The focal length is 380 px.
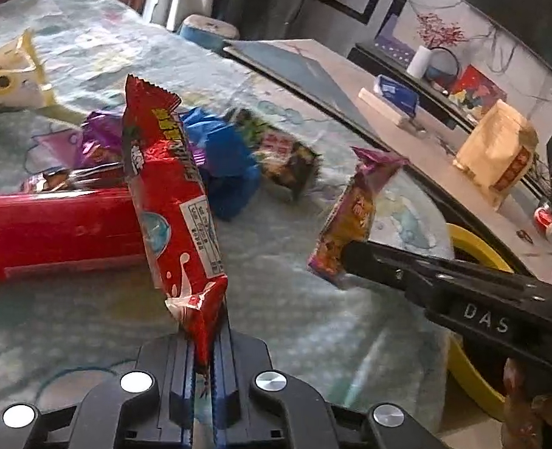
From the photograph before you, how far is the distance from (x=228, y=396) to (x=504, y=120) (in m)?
1.073

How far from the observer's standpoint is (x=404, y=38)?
2124 mm

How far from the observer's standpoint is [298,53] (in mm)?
1161

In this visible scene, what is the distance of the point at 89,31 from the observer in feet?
1.041

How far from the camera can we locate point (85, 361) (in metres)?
0.114

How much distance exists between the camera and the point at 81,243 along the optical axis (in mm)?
125

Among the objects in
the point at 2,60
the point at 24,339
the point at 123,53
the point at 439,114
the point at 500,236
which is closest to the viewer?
the point at 24,339

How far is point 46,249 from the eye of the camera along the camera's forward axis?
116mm

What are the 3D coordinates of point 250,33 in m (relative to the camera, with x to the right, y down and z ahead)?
(-0.119, -1.241, 2.227)

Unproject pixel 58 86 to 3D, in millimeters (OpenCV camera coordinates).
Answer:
(-155, -103, 228)

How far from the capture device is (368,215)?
207 millimetres

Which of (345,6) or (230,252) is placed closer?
(230,252)

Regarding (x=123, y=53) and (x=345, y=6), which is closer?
(x=123, y=53)

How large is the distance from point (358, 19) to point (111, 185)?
257.4 cm

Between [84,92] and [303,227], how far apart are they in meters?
0.184

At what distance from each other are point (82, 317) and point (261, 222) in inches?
4.59

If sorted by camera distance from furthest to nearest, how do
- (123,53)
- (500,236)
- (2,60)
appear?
(500,236), (123,53), (2,60)

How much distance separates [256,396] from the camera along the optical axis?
0.078 m

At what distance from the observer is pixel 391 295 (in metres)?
0.210

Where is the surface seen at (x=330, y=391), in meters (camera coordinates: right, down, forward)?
(0.026, 0.072, 0.152)

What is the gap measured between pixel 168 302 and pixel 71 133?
13.7 cm

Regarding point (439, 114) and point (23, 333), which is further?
point (439, 114)

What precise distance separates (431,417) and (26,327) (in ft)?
0.658
